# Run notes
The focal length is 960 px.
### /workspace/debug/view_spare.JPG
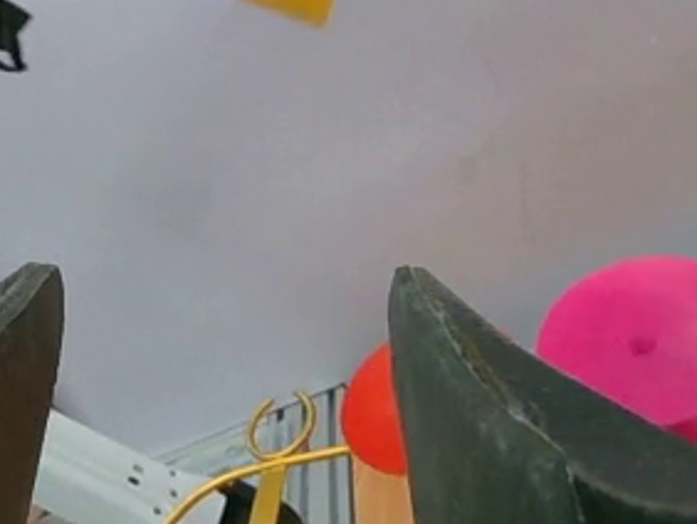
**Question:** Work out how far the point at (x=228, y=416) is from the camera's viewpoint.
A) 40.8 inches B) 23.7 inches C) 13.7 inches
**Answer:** A

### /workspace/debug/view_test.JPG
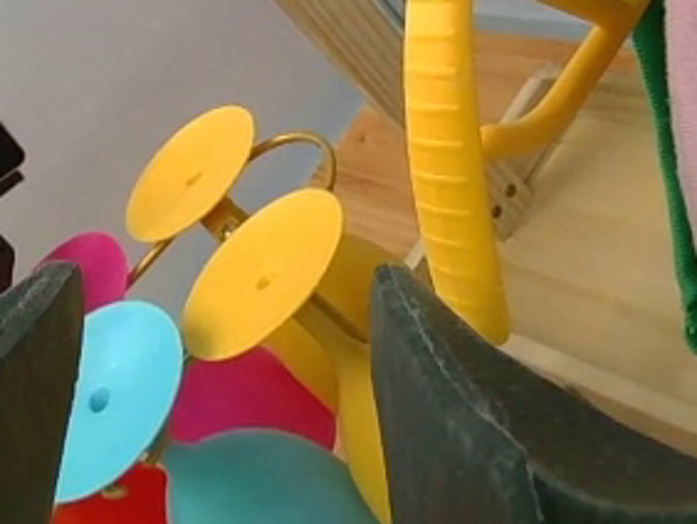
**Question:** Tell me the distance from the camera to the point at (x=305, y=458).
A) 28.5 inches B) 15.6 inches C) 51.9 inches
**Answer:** B

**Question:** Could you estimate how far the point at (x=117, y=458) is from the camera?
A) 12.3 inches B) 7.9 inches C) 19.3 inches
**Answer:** A

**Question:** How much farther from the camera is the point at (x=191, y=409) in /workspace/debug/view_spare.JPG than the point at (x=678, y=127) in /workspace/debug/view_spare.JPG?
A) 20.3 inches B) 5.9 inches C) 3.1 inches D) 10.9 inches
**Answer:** B

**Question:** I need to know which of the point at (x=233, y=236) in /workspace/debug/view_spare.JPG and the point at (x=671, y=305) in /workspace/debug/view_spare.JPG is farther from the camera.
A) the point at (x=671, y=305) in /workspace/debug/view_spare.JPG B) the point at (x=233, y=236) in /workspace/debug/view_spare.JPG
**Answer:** B

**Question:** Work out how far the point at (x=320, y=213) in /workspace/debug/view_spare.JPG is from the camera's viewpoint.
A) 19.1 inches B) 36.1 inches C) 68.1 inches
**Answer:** B

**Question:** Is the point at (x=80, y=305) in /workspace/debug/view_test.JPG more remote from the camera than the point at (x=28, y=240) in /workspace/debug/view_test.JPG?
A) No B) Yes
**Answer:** A

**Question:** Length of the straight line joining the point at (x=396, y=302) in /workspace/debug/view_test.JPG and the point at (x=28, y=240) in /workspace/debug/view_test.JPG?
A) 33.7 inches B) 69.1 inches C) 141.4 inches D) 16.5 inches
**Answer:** A

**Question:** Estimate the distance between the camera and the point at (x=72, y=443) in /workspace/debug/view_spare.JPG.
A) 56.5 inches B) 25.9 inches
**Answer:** B

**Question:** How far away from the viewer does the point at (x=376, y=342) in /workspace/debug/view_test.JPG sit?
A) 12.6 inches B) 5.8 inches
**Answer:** B

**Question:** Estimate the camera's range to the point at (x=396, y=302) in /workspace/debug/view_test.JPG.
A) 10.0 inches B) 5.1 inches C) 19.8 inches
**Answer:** B

